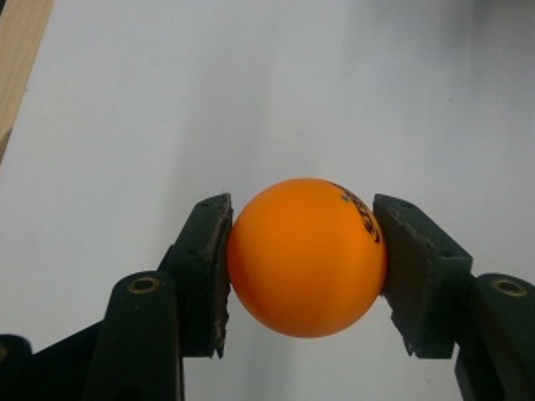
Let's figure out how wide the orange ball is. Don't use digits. Three centimetres
